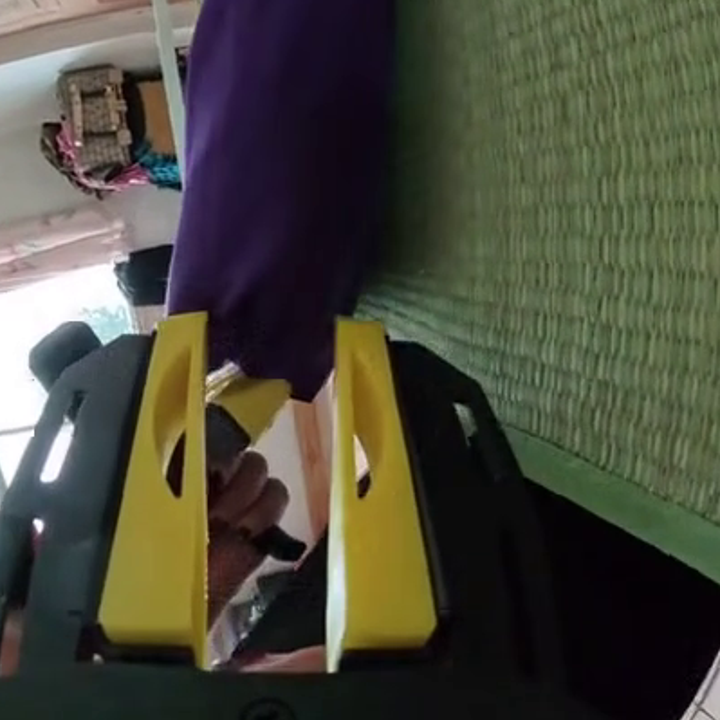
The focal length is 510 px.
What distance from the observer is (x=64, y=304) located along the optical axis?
153.60 inches

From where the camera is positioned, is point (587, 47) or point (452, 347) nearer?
point (587, 47)

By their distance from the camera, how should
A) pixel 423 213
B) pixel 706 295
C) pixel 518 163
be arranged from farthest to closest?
pixel 423 213 > pixel 518 163 > pixel 706 295

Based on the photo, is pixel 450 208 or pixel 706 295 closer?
pixel 706 295

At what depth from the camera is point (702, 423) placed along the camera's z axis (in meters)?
0.131

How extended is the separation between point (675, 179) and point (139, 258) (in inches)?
163.94

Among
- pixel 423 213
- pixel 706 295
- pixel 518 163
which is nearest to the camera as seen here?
pixel 706 295

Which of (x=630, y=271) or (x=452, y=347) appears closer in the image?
(x=630, y=271)

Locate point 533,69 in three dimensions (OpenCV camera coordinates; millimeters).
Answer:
(67, -104, 165)

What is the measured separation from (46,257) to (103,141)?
1.451 m

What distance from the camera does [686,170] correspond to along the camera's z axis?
0.400 ft

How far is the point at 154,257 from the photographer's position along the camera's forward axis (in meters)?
3.818

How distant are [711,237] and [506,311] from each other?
0.093 meters

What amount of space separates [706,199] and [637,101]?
37 millimetres

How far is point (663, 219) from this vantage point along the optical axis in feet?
0.436

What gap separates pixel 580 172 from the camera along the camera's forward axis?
15.8cm

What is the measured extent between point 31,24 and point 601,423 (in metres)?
3.044

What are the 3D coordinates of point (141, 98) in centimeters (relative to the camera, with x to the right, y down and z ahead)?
(-133.6, -165.7, 275.6)

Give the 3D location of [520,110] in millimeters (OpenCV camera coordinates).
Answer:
(63, -92, 175)

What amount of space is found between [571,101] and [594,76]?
1.3cm

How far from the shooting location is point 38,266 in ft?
11.622

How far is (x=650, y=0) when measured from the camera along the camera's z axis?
0.115m

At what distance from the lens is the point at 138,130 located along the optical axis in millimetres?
2792
